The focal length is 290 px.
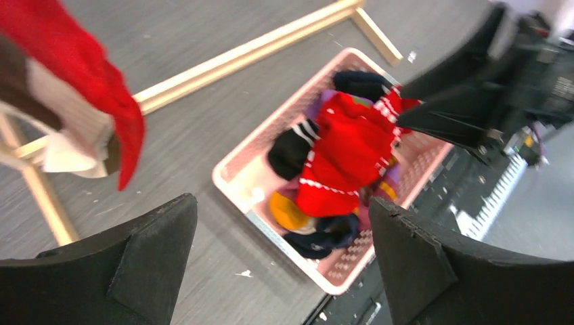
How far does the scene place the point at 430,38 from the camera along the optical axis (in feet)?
1.945

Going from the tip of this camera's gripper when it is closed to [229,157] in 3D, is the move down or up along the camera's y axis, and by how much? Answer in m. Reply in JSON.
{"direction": "up", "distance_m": 0.026}

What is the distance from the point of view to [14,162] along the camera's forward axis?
366mm

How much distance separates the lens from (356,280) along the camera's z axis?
0.420 meters

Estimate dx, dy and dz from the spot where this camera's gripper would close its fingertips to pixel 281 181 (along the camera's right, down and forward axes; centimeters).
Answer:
(-0.5, 0.8, 29.2)

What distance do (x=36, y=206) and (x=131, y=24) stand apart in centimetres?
32.0

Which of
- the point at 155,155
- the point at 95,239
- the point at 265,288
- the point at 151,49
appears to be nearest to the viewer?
the point at 95,239

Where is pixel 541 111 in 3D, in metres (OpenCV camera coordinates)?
(0.213, -0.044, 0.241)

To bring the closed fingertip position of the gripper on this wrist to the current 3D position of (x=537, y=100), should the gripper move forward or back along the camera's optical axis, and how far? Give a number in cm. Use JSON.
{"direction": "forward", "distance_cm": 8.2}

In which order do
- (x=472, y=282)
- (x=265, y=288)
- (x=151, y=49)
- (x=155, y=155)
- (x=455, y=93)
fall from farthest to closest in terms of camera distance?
1. (x=151, y=49)
2. (x=155, y=155)
3. (x=265, y=288)
4. (x=455, y=93)
5. (x=472, y=282)

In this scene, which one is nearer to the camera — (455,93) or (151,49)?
(455,93)

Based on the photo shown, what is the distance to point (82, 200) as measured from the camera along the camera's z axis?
0.393 meters

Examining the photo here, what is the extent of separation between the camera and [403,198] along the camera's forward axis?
0.390 meters

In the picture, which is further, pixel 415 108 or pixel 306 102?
pixel 306 102

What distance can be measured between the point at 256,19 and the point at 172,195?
0.349 meters

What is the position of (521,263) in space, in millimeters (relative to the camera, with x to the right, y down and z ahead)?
(48, 20, 59)

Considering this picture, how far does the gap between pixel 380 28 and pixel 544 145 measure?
385 millimetres

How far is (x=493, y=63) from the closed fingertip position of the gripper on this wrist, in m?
0.206

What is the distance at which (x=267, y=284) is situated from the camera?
39.9 cm

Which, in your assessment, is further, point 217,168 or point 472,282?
point 217,168

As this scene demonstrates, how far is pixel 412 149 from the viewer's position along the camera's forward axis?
489mm

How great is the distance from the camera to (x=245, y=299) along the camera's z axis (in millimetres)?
388

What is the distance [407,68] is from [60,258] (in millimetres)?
604

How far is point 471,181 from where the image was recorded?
1.635ft

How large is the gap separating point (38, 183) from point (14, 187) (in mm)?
45

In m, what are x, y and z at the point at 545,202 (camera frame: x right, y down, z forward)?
(0.459, 0.067, 0.512)

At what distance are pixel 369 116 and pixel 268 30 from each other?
265 millimetres
